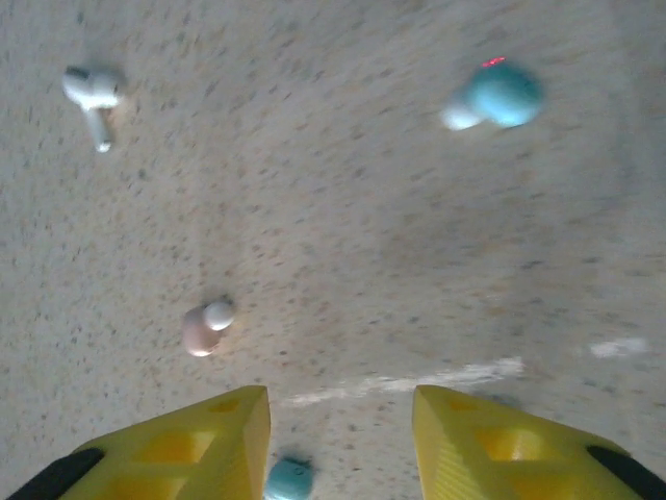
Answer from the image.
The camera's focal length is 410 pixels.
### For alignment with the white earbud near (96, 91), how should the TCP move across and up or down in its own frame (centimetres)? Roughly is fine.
left 10 centimetres, then up 6 centimetres

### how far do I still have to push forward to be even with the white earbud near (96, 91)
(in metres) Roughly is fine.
0.11 metres

